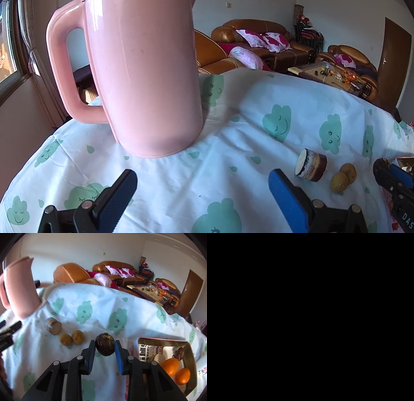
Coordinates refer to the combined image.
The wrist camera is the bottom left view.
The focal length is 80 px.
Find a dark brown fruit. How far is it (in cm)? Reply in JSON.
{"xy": [105, 345], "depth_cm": 10.9}
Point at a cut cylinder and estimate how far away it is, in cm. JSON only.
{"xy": [53, 326], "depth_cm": 15.5}
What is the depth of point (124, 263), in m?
2.398
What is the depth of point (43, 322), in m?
0.181
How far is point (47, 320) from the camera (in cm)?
16.0
